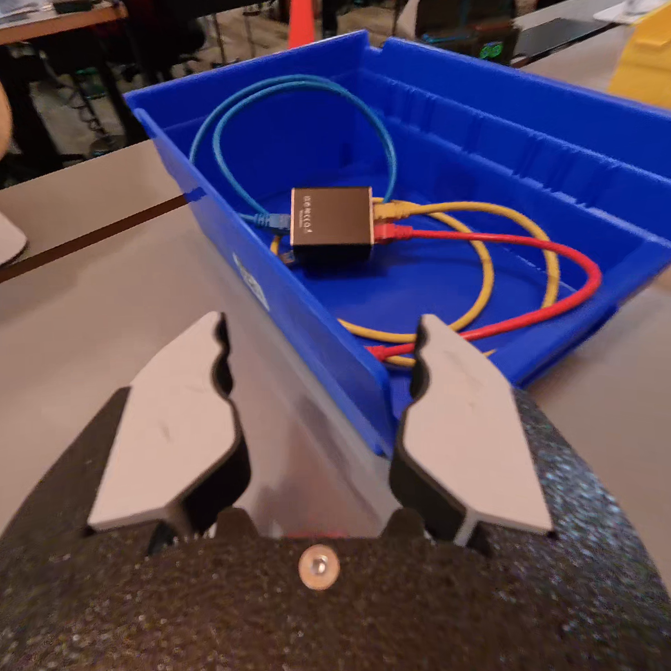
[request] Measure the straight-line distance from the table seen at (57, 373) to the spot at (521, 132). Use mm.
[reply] 346 millimeters
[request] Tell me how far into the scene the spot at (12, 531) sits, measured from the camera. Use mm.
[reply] 53 millimeters
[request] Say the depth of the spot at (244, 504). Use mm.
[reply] 162 millimeters
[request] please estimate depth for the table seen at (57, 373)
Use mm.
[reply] 210 millimeters
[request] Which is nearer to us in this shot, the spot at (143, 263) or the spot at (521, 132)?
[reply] the spot at (521, 132)
